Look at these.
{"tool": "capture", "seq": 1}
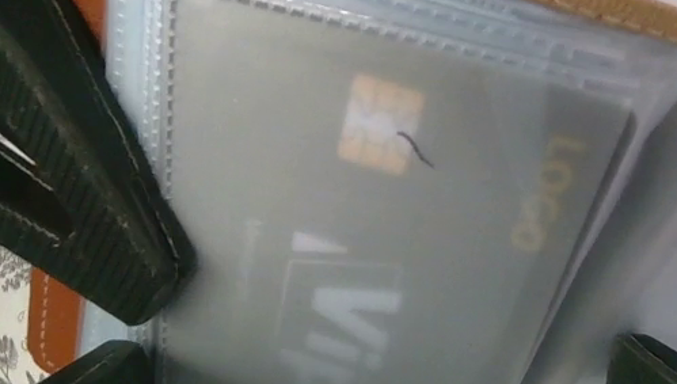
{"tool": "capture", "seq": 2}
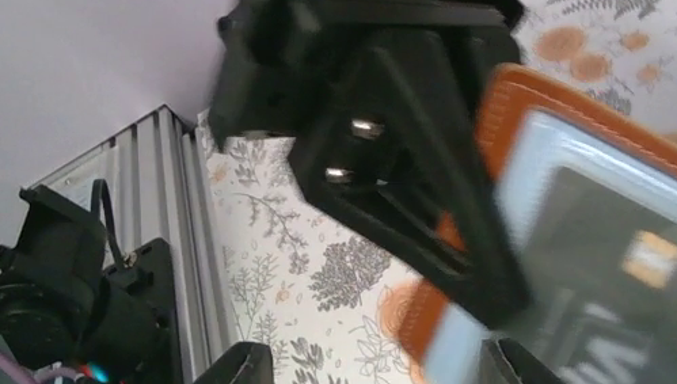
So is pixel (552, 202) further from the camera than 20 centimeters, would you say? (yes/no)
no

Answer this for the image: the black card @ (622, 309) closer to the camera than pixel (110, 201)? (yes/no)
yes

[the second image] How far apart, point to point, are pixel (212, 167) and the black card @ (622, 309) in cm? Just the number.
48.7

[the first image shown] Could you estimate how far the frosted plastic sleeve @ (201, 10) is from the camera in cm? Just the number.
6.5

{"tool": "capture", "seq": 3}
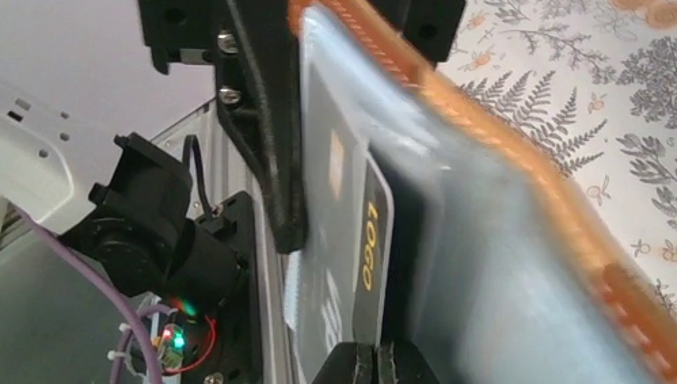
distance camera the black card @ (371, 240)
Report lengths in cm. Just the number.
8.9

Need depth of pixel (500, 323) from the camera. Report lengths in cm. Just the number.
7.4

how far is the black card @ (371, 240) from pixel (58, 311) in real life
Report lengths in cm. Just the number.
63.4

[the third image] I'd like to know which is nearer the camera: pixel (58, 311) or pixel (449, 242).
pixel (449, 242)

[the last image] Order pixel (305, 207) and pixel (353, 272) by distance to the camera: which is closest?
pixel (353, 272)

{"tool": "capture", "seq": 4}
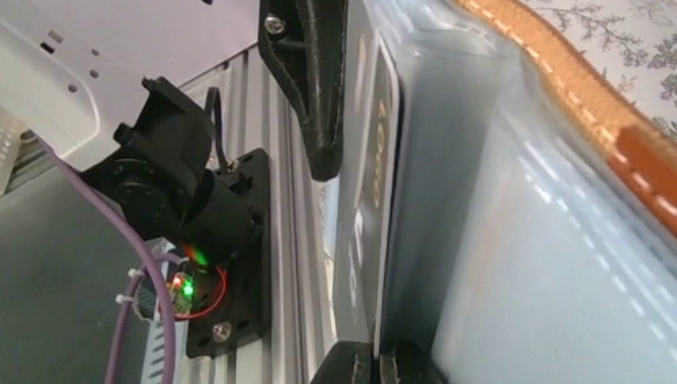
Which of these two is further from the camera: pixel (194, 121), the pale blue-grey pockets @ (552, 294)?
pixel (194, 121)

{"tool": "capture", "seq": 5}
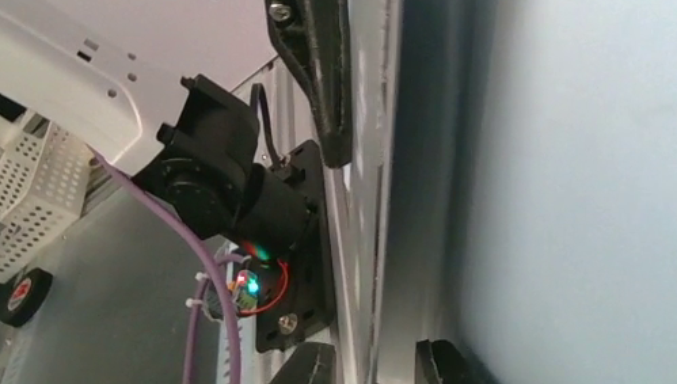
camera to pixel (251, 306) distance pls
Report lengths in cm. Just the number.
45.2

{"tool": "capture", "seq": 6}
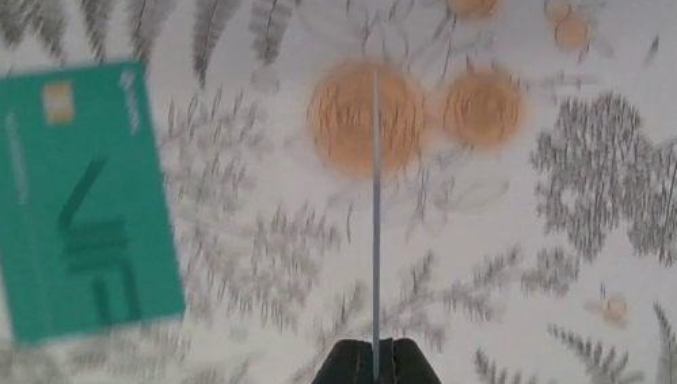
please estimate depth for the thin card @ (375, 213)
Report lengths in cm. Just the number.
19.6

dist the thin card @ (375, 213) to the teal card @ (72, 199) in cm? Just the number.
9.7

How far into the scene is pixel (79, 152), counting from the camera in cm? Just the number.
18.8

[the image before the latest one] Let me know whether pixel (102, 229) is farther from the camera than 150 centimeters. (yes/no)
no

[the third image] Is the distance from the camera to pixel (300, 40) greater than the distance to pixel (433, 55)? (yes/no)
no

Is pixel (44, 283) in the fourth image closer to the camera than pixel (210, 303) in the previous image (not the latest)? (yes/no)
no

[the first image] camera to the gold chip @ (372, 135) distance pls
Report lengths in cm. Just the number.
6.6

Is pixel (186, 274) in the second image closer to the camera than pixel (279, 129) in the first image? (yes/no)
no

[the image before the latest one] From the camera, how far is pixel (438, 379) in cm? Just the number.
7.9

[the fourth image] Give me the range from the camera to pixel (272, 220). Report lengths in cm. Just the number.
49.9

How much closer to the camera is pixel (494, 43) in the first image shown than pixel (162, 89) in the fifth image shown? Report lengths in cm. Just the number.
32.2

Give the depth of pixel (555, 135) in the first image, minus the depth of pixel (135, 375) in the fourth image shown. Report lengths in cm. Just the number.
-40.7

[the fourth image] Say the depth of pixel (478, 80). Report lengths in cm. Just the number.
6.4

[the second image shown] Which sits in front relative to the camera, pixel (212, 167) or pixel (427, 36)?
pixel (427, 36)

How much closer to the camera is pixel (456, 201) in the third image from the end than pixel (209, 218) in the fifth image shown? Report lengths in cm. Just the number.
33.9

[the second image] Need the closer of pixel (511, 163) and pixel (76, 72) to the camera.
pixel (511, 163)

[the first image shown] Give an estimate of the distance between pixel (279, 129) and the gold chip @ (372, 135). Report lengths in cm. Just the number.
1.1

